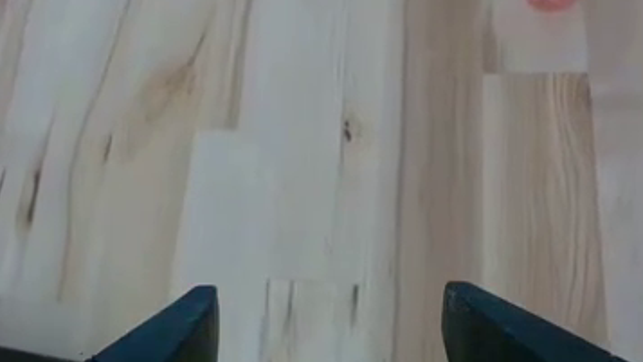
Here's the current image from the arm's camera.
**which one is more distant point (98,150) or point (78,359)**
Point (98,150).

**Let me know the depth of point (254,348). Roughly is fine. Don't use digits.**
Nine inches.

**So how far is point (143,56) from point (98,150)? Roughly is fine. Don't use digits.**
Two inches.

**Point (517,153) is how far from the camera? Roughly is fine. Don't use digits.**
Ten inches.

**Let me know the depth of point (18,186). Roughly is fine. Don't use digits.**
Eleven inches.

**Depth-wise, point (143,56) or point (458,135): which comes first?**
Point (458,135).

